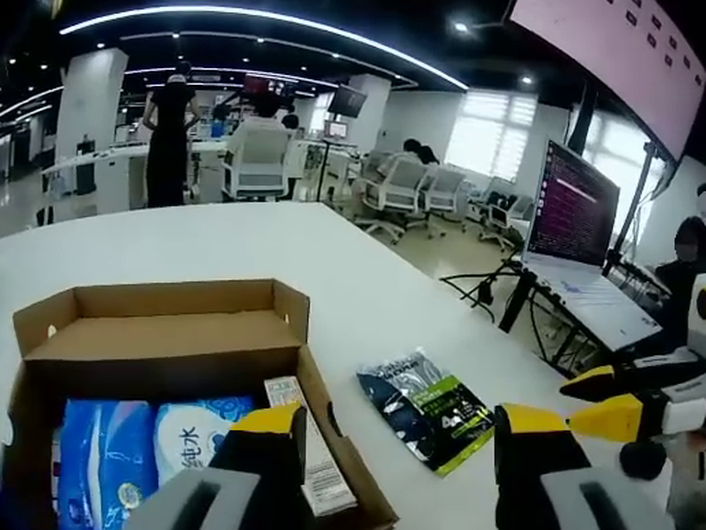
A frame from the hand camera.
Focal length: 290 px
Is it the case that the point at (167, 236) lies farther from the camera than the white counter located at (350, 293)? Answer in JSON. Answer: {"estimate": true}
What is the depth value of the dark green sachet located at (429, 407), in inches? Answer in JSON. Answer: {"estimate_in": 11.0}
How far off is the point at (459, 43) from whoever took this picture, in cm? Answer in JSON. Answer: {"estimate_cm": 297.0}
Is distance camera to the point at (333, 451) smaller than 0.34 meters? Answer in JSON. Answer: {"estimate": true}
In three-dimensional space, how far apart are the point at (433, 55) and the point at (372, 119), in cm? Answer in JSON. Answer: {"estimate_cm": 224.0}
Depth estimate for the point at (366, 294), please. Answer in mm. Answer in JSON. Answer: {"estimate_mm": 494}
